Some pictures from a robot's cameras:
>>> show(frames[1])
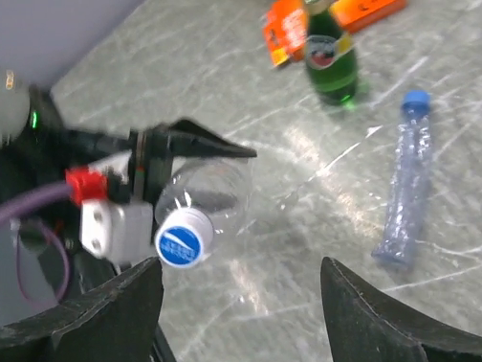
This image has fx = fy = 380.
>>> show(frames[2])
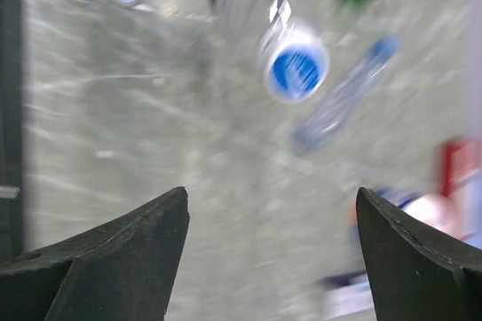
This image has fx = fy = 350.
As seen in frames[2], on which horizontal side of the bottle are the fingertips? Left.
